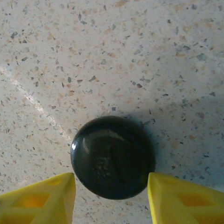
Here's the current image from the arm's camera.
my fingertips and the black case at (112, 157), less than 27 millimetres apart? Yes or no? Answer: yes
